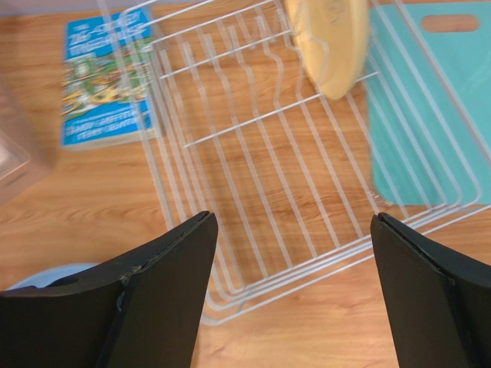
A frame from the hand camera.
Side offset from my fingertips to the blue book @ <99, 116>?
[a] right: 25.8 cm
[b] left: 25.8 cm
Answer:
b
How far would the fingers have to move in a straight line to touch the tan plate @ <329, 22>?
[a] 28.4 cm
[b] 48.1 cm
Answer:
a
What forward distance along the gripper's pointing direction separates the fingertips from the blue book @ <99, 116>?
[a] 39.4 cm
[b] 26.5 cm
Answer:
b
